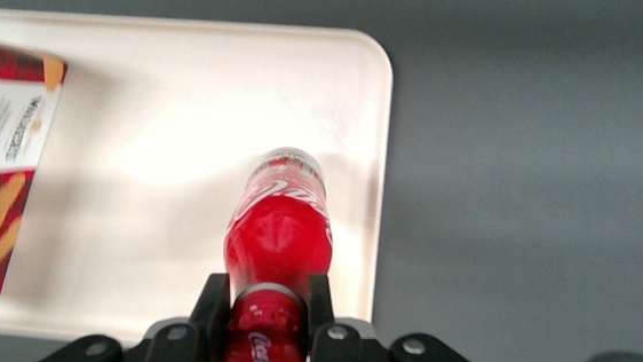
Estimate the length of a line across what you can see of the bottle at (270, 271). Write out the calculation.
True span ≈ 3.8 cm
Edge pixels: (227, 271), (326, 272)
Span in pixels = √((326 − 227)² + (272 − 271)²) = 99 px
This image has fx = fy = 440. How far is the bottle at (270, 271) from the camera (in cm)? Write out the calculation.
Distance = focal length × true span / span in pixels = 440 × 3.8 / 99 = 16.9 cm
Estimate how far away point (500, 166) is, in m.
0.351
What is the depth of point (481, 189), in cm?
35.3
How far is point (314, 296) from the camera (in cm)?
13.1
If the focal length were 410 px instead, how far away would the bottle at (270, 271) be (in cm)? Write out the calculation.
Distance = focal length × true span / span in pixels = 410 × 3.8 / 99 = 15.7 cm
